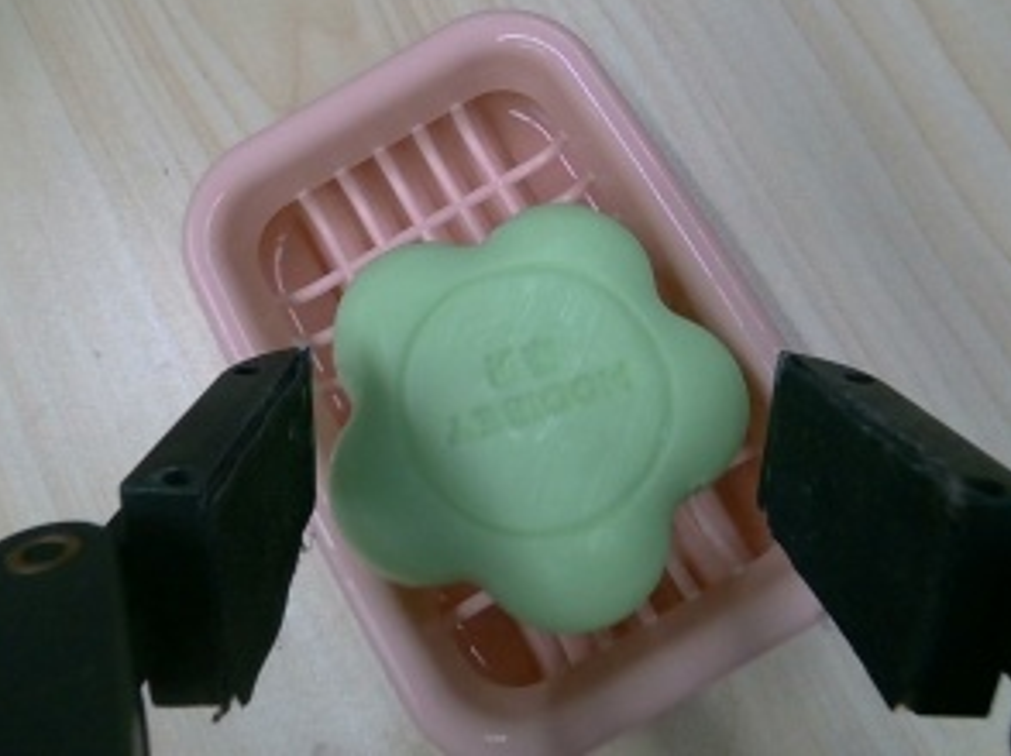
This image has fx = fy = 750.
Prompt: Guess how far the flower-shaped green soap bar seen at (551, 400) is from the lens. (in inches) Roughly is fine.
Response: Depth: 4 in.

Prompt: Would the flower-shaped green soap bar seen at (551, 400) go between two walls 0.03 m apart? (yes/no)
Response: No

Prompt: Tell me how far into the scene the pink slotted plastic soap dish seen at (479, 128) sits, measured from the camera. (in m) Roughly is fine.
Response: The pink slotted plastic soap dish seen at (479, 128) sits about 0.14 m away.

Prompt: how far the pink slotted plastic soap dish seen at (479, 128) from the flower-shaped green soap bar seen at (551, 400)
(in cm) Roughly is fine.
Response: Close to 6 cm.

